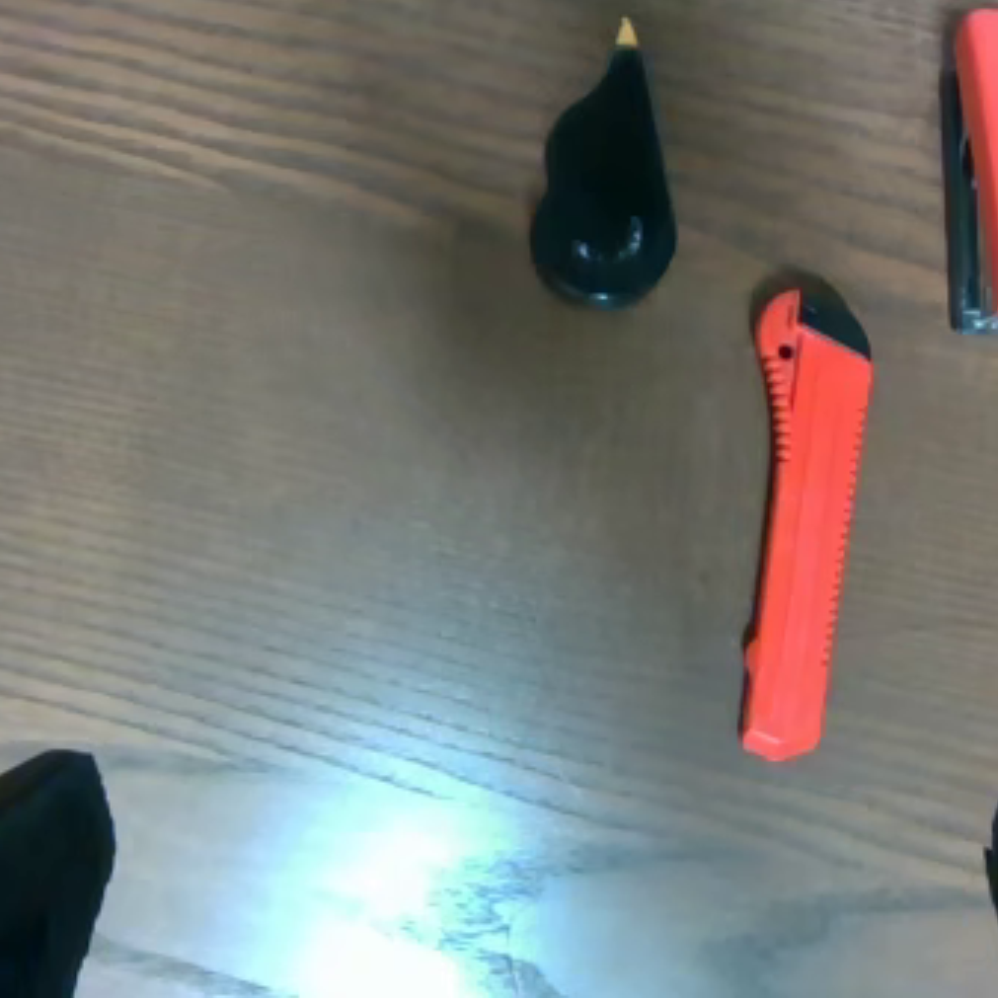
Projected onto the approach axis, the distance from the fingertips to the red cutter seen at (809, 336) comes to 223mm.
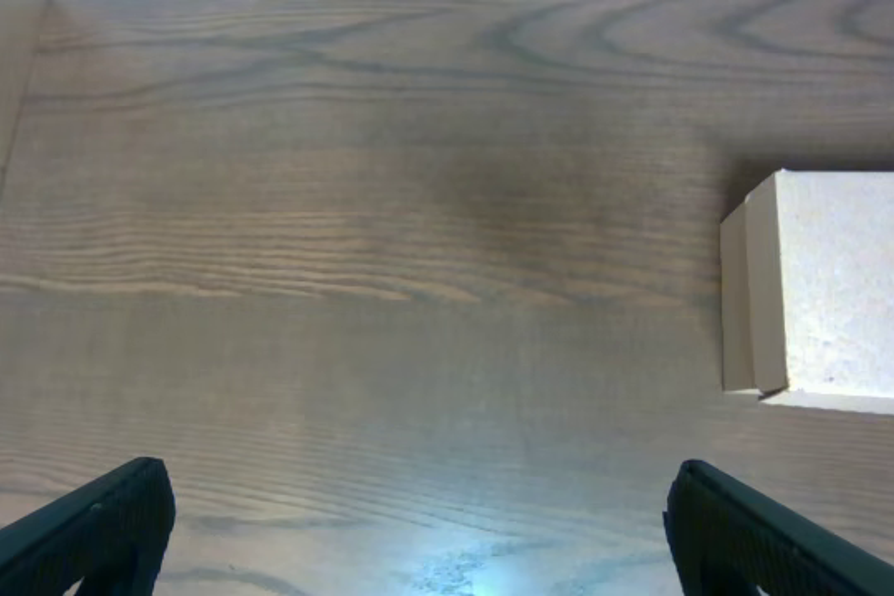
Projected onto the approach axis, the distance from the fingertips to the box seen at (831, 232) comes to 232mm.
